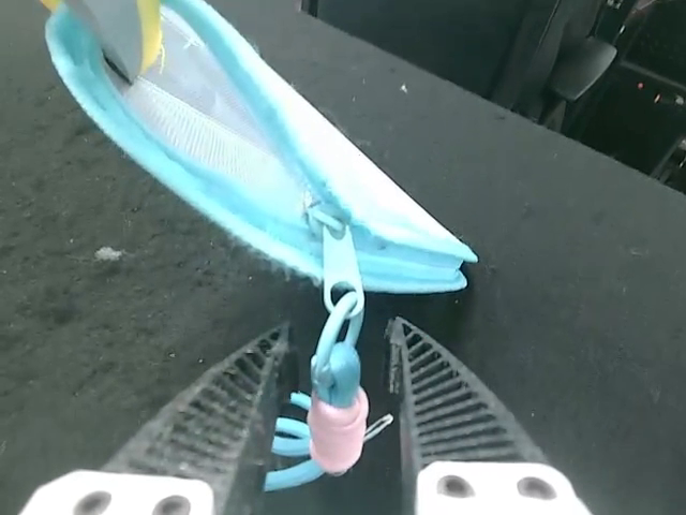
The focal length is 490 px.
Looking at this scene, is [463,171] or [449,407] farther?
[463,171]

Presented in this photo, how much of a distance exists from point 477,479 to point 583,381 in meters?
0.20

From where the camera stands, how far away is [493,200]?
0.33 meters

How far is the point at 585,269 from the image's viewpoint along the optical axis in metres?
0.30

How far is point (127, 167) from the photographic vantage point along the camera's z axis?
29.8cm

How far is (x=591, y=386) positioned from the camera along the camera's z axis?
0.25 meters

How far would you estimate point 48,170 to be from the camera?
28.8cm

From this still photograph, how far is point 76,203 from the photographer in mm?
275

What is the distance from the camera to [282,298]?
254 mm

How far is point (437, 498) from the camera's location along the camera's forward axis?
0.08 meters

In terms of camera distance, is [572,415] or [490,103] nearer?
[572,415]

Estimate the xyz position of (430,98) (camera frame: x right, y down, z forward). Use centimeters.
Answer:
(7.7, -12.7, 40.0)

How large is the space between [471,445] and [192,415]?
53 mm

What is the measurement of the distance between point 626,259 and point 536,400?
0.13m

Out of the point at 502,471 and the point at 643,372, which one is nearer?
the point at 502,471

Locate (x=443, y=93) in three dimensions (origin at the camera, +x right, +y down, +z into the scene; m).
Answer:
(0.089, -0.133, 0.406)

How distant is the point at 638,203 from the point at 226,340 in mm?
301
